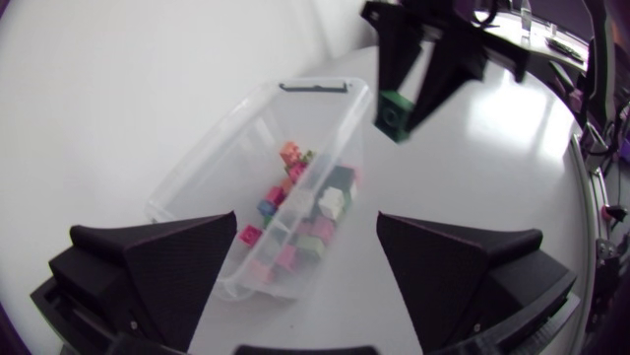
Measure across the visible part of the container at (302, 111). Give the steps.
Real span ≈ 22.7 cm
Opposite edges: (218, 123), (335, 230)
Apparent span = √((335 − 218)² + (230 − 123)²) = 159 px
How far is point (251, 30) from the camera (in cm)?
57.6
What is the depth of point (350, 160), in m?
0.295
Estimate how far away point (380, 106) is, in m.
0.169
